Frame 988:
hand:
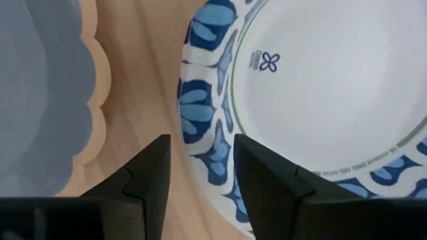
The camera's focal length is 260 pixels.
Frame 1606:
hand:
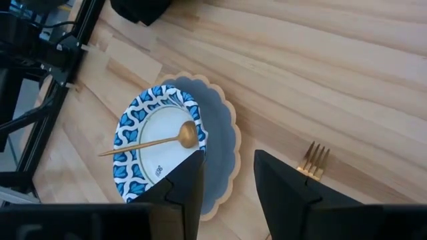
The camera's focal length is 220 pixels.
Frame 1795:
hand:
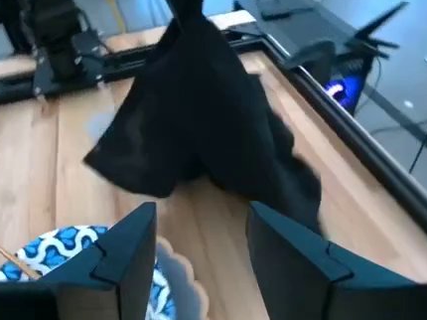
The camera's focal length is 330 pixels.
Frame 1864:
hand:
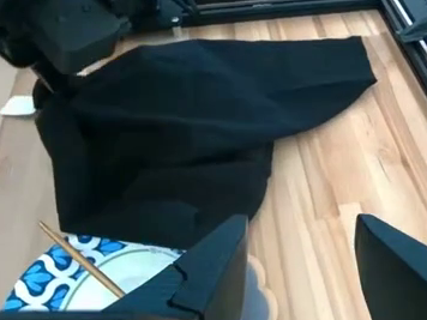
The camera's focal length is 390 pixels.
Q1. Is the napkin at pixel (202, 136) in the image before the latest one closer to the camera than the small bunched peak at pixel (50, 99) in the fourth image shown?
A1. yes

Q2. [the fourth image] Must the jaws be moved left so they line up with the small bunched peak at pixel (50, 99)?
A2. yes

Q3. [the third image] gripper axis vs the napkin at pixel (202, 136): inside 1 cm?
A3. no

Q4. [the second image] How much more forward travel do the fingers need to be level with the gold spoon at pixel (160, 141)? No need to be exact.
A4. 21 cm

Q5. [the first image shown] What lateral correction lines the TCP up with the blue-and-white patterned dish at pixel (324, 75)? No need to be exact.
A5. 8 cm to the right

